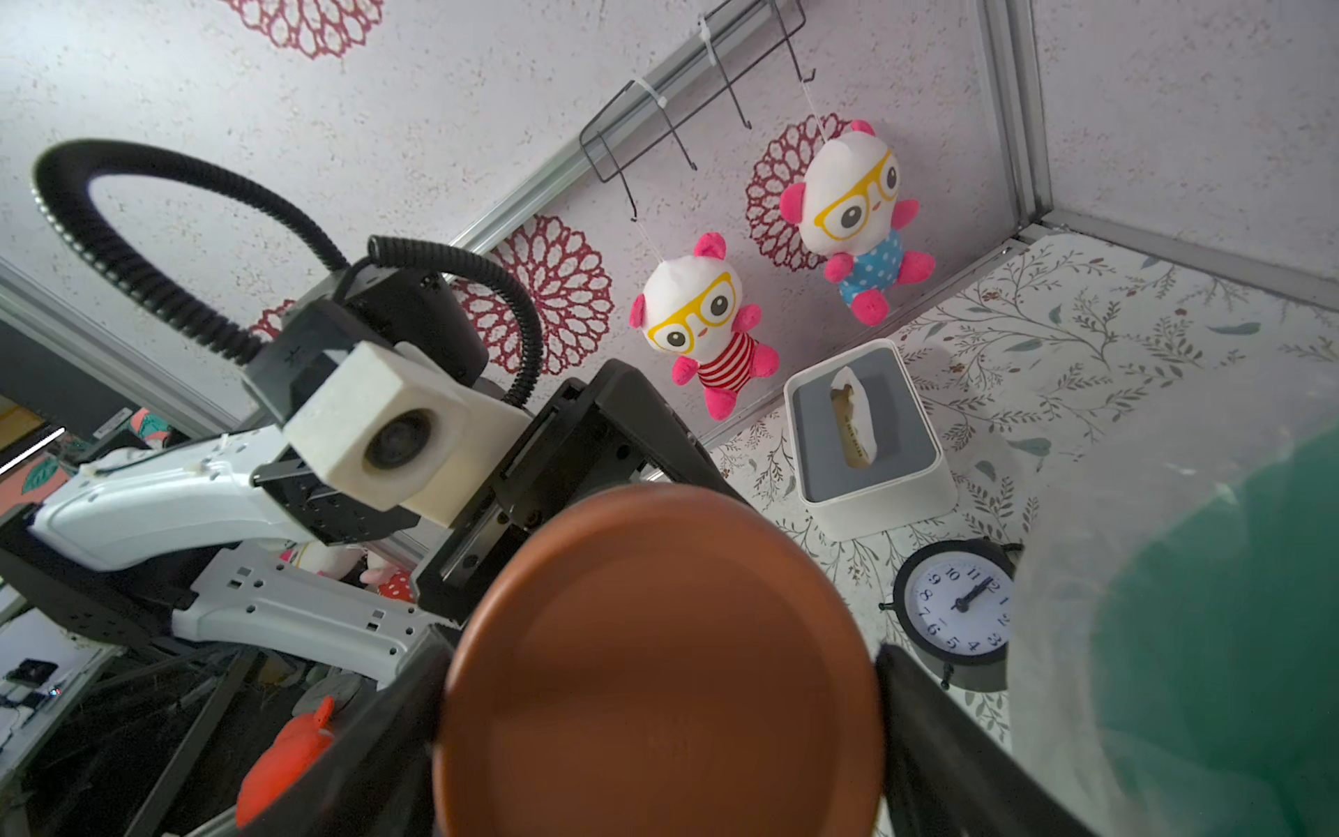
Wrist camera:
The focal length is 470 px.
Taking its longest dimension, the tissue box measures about 19 centimetres.
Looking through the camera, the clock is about 33 centimetres away.
